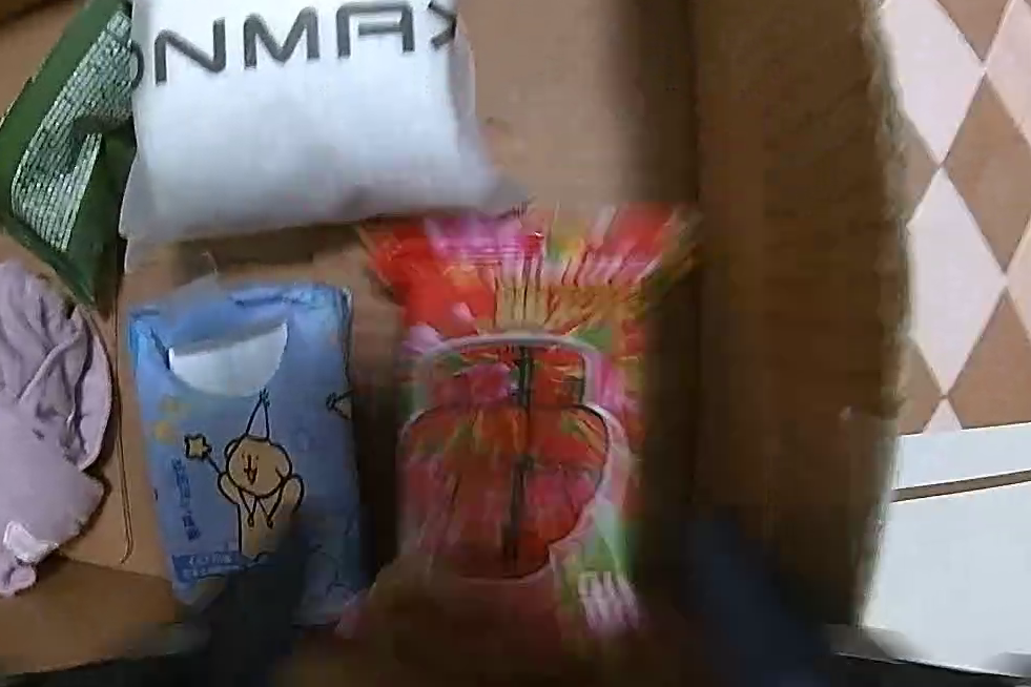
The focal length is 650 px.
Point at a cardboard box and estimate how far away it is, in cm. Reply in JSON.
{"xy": [671, 35], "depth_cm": 17.8}
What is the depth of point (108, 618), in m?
0.170
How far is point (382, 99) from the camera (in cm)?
13.6
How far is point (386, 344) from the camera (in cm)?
18.9
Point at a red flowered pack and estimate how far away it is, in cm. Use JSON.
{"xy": [524, 315], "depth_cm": 16.4}
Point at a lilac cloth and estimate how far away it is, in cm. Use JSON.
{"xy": [35, 362], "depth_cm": 16.5}
